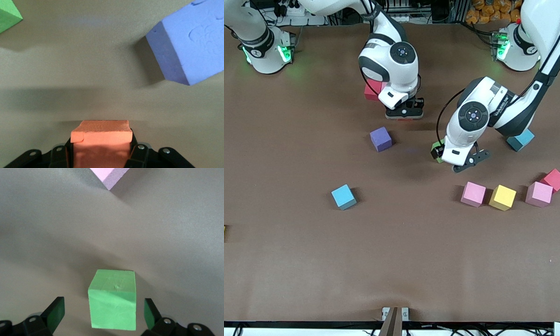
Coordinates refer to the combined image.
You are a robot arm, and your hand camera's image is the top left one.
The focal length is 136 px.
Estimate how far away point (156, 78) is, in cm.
16.7
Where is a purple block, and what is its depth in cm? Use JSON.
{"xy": [189, 52], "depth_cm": 10.6}
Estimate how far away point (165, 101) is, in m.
0.171
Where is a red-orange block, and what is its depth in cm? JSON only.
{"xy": [101, 138], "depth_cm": 12.1}
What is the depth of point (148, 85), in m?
0.169
